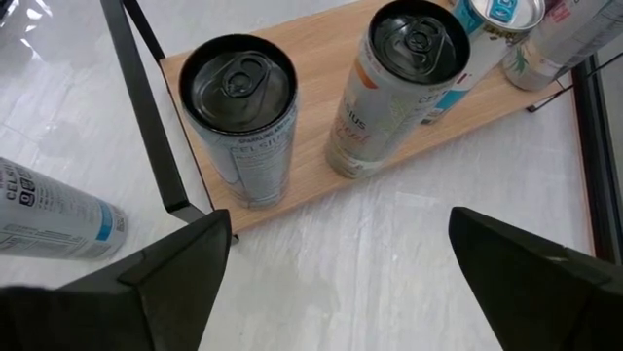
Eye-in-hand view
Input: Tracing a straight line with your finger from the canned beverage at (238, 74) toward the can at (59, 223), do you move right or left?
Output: left
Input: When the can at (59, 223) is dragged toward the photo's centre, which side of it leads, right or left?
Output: right
